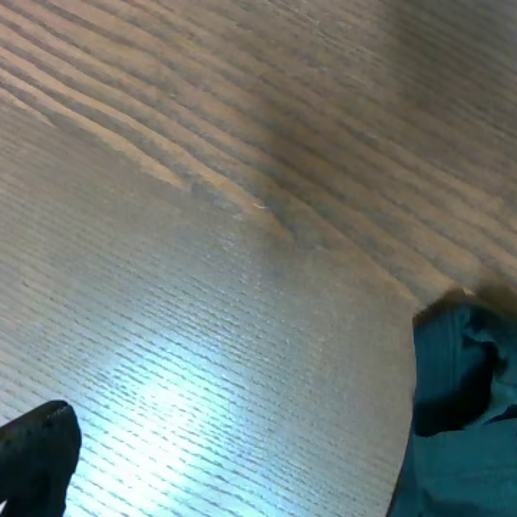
(1) Is the gripper going to be short of the dark garment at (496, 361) even after moving 0.3 m in the direction it points?
Solution: No.
